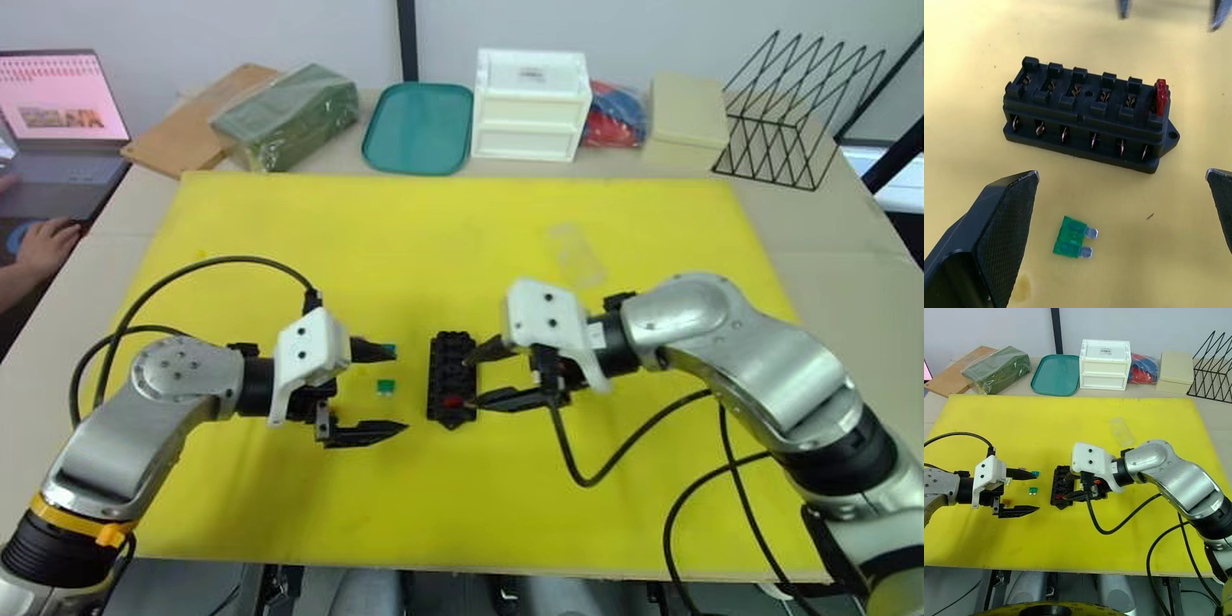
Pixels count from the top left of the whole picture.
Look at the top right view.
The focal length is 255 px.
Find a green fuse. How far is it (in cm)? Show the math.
Position in the image: (1071, 238)
Edge pixels: (1070, 258), (1082, 222)
Size in the image = √((1082 - 1070)² + (258 - 222)²) = 38 px
Real size ≈ 1.7 cm
Depth = focal length · real size / size in the image = 255 · 1.7 / 38 = 11.4 cm
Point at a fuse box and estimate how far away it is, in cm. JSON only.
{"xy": [1089, 121], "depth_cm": 13.8}
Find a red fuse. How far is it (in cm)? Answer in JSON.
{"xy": [1160, 97], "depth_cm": 13.5}
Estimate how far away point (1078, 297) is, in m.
0.112
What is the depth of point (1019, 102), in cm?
14.1
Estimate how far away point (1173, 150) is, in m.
0.155
